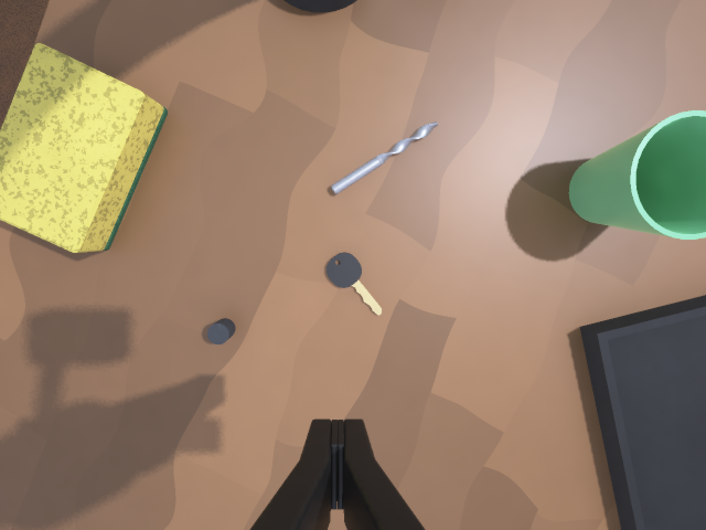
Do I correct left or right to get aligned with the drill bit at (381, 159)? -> That's right.
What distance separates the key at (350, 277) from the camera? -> Somewhere near 12.1 inches.
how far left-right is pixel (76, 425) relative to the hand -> For pixel (76, 425): 7.9 inches to the left.
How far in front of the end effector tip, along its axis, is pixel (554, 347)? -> Roughly 6.8 inches.
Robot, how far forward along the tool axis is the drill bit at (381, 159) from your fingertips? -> Approx. 6.7 inches.
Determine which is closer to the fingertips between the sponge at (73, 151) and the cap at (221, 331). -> Closest is the cap.
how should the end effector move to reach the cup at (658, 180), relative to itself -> I'd say 8.8 inches to the right, 4.2 inches up and 5.9 inches forward.
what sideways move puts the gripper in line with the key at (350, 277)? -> Just about 0.4 inches to the right.
